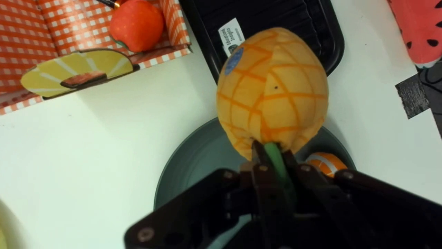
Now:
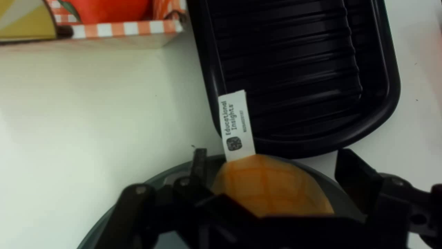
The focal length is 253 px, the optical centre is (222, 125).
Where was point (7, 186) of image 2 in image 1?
[109, 154]
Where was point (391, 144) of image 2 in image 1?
[349, 80]
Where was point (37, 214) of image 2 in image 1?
[130, 167]
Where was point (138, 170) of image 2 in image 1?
[181, 131]
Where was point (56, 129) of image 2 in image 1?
[127, 115]
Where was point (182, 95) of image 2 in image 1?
[197, 78]
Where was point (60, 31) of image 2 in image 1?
[134, 68]
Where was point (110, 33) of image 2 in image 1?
[156, 62]
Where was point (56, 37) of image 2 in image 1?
[133, 70]
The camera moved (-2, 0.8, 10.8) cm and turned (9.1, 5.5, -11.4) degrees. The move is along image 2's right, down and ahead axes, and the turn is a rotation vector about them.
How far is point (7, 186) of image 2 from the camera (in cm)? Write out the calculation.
In image 1: (109, 154)
Lens distortion: small
With the camera's turn undone = (109, 154) rotated by (-9.1, -5.5, 11.4) degrees = (67, 171)
Shift in x = 67 − 7 = 60 px
Pixels from centre = 67 − 222 = -155 px
Depth = (focal length × move right − pixels from centre × move ahead) ÷ shift = (253 × (-2) − (-155) × 10.8) ÷ 60 = (-506 − (-1674)) ÷ 60 = 1168 ÷ 60 = 19.5 cm
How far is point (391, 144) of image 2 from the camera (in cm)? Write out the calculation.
In image 1: (349, 80)
Lens distortion: small
With the camera's turn undone = (349, 80) rotated by (-9.1, -5.5, 11.4) degrees = (321, 144)
Shift in x = 321 − 391 = -70 px
Pixels from centre = 321 − 222 = 99 px
Depth = (focal length × move right − pixels from centre × move ahead) ÷ shift = (253 × (-2) − 99 × 10.8) ÷ (-70) = (-506 − 1069.2) ÷ (-70) = -1575.2 ÷ (-70) = 22.5 cm
